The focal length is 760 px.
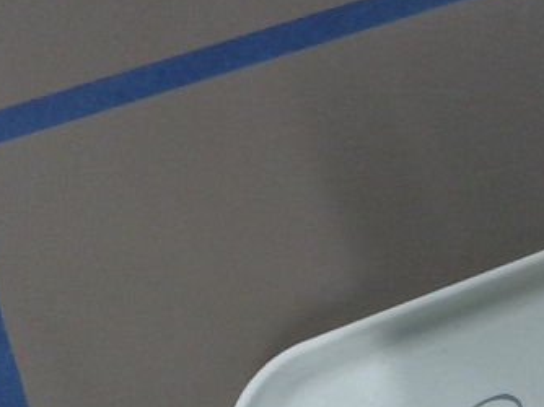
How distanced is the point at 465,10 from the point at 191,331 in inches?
5.18

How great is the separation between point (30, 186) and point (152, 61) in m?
0.05

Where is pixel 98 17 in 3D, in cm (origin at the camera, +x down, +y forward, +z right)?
(-5.7, 24.1, -5.3)

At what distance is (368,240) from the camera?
231 millimetres

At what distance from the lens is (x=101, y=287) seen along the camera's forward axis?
8.94 inches

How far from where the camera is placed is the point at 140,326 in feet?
0.74

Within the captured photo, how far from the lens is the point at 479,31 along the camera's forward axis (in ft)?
0.80

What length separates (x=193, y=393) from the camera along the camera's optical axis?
0.728 feet

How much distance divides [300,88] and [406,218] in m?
0.05

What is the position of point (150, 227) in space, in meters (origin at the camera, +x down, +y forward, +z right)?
(0.007, 0.230, -0.037)

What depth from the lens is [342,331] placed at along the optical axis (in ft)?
0.71

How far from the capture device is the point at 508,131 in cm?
23.7

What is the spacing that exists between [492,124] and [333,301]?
7.5 centimetres

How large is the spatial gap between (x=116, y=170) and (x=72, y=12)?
0.168 feet

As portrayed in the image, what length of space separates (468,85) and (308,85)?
50 mm

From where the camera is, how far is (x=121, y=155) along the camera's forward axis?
23.4 centimetres

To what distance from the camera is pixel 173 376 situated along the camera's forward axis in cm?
22.3

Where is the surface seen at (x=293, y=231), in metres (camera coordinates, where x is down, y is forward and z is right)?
(0.009, 0.231, 0.007)
